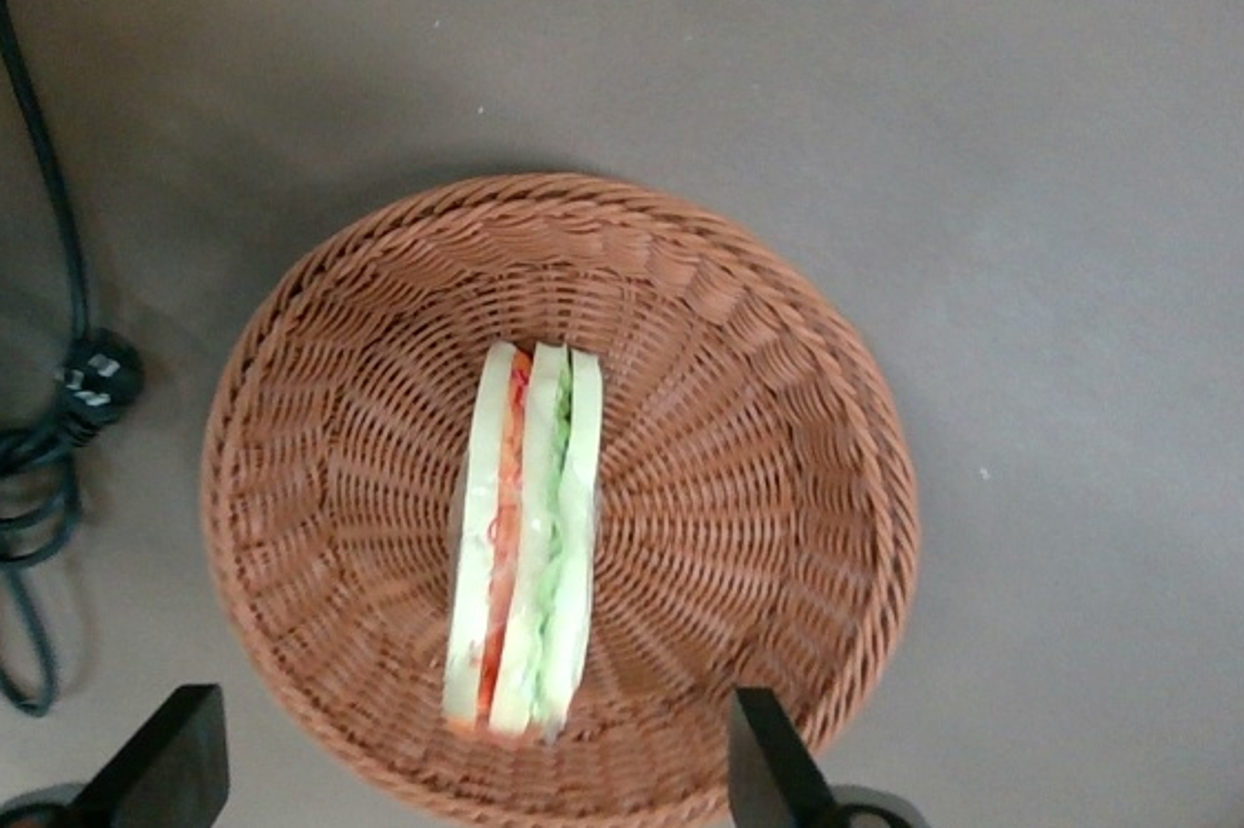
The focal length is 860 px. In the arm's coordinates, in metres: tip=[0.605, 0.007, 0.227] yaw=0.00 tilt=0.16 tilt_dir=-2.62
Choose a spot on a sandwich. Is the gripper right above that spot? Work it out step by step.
Sandwich: at (525, 541)
Where the gripper would land: (580, 442)
Gap right in the image ≈ -0.017 m
Gap up in the image ≈ -0.031 m
Image right, in the arm's axes = (cos(yaw), sin(yaw)) = (cos(0.00), sin(0.00)) = (1.000, 0.000)
Image up, in the arm's axes = (-sin(yaw), cos(yaw)) = (0.000, 1.000)
Move = gap right × image right + gap up × image up = -0.017 × (1.000, 0.000) + (-0.031) × (0.000, 1.000) = (-0.017, -0.031) m
Target = tip + move = (0.605, 0.007) + (-0.017, -0.031) = (0.588, -0.024) m
Length of the move = √((-0.017)² + (-0.031)²) = 0.035 m
Lined up (within 0.02 m)? 0.035 ≥ 0.02, so no
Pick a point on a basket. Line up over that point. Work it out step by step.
Basket: at (742, 479)
Where the gripper would land: (580, 442)
Gap right in the image ≈ 0.068 m
Gap up in the image ≈ -0.028 m
Image right, in the arm's axes = (cos(yaw), sin(yaw)) = (cos(0.00), sin(0.00)) = (1.000, 0.000)
Image up, in the arm's axes = (-sin(yaw), cos(yaw)) = (0.000, 1.000)
Move = gap right × image right + gap up × image up = 0.068 × (1.000, 0.000) + (-0.028) × (0.000, 1.000) = (0.068, -0.028) m
Target = tip + move = (0.605, 0.007) + (0.068, -0.028) = (0.673, -0.021) m
Length of the move = √(0.068² + (-0.028)²) = 0.074 m
Already lined up (within 0.02 m)? 0.074 ≥ 0.02, so no
